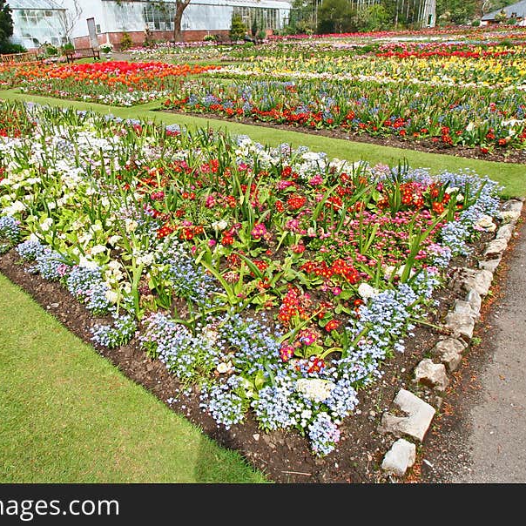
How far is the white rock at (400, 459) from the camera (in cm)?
226.2
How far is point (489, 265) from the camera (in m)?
3.94
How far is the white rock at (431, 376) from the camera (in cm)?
275.1
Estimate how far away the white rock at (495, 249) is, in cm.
414.8
